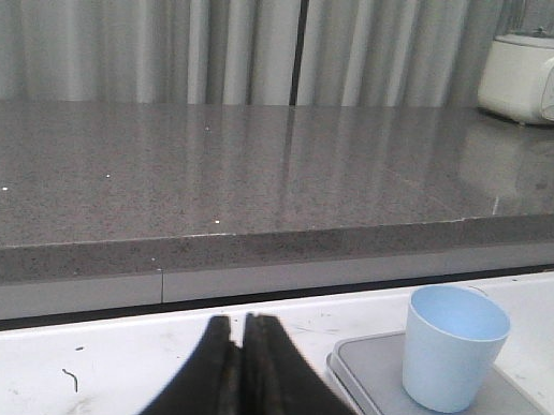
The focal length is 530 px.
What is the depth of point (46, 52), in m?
1.072
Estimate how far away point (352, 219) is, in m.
0.632
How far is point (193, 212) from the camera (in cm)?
61.9
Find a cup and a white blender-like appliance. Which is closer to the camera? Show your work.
Cup: pixel (456, 345), depth: about 38.6 cm
White blender-like appliance: pixel (536, 75), depth: about 112.6 cm
Compare the depths: 38.6 < 112.6
Closer: cup
